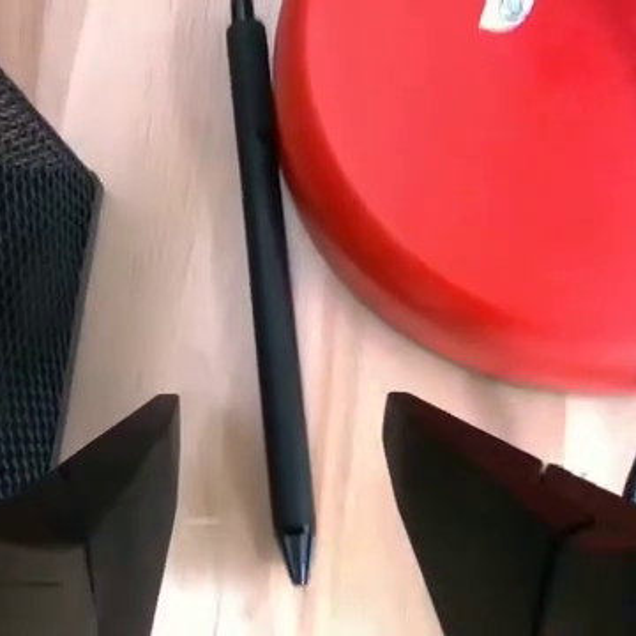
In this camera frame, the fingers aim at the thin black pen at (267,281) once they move up.
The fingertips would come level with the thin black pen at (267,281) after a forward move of 3 cm.
